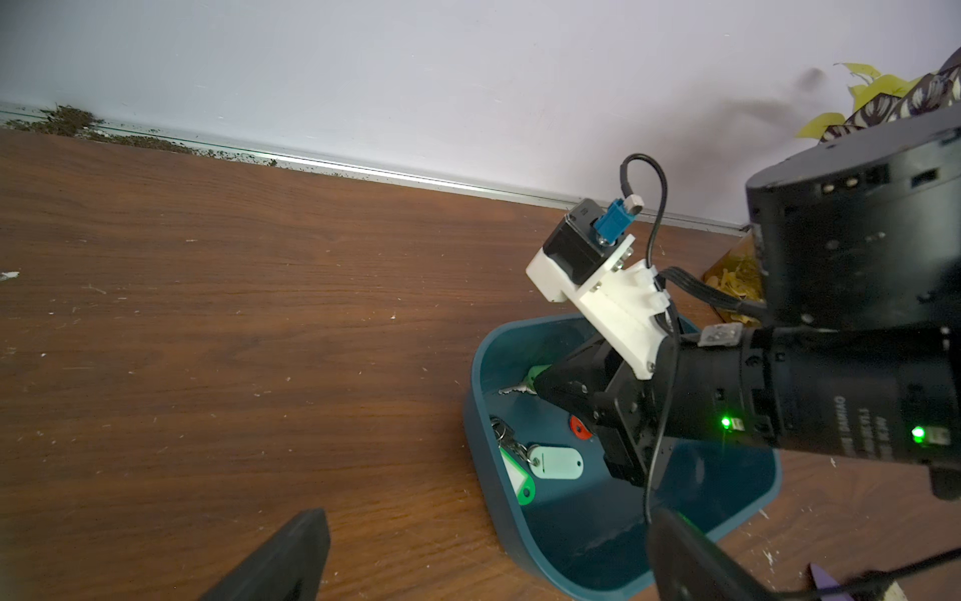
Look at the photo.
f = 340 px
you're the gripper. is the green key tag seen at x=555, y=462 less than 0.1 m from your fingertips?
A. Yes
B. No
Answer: B. No
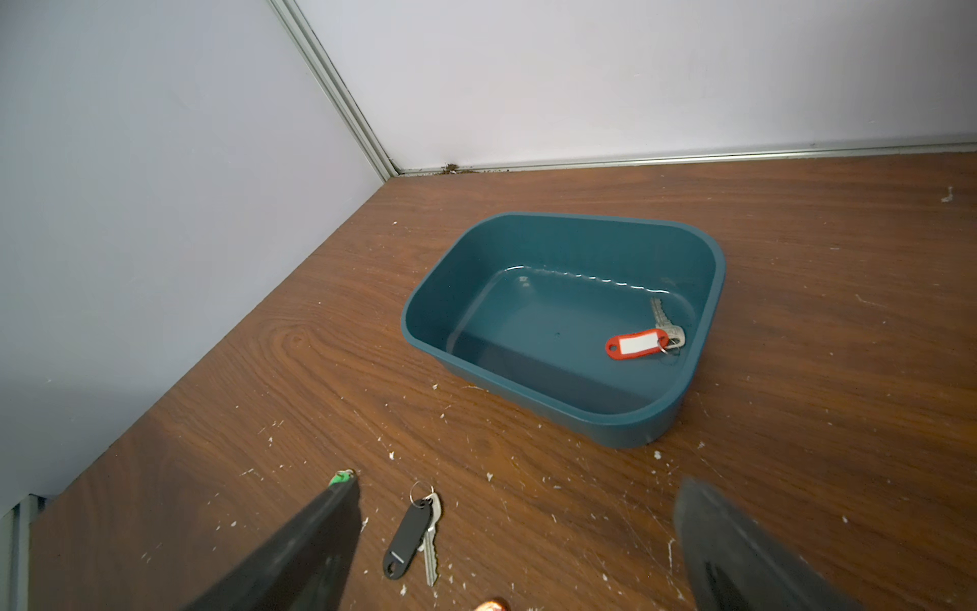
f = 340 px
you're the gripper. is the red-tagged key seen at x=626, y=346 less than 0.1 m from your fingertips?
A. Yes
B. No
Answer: B. No
